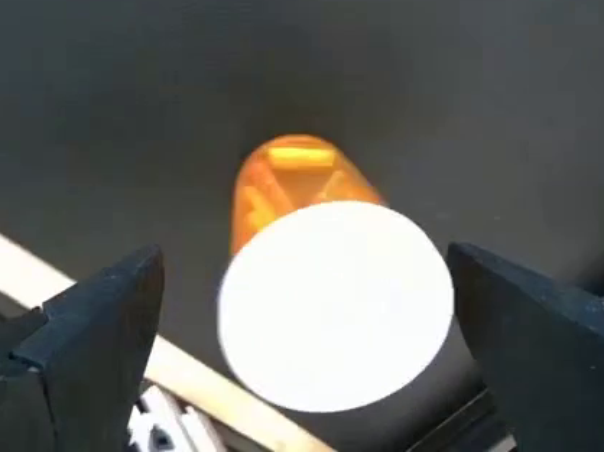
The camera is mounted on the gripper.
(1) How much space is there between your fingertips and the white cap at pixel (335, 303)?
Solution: I estimate 1.2 cm.
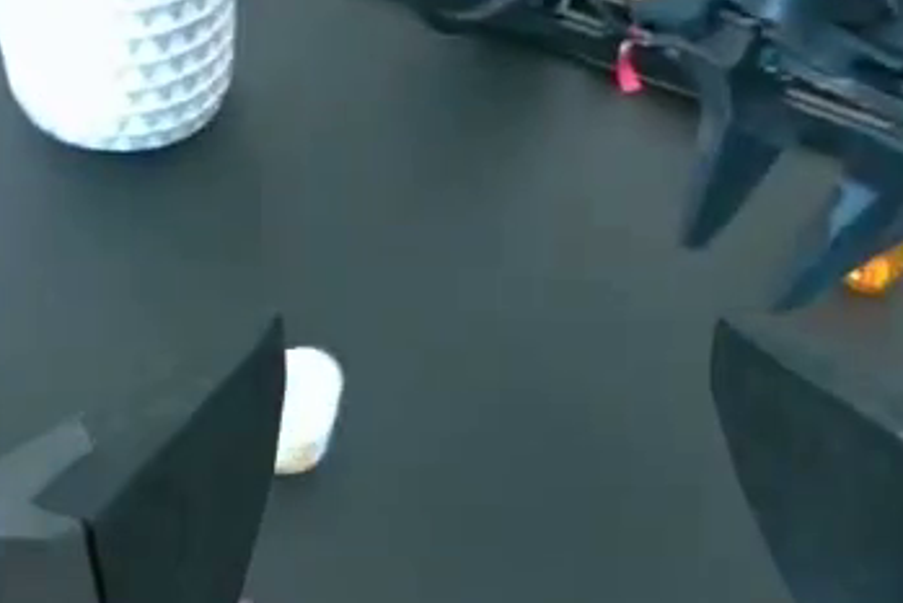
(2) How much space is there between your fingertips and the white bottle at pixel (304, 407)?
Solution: I estimate 25.4 cm.
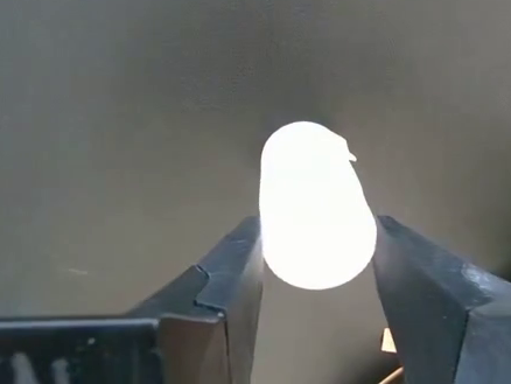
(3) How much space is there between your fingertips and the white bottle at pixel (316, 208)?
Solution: I estimate 1.9 cm.
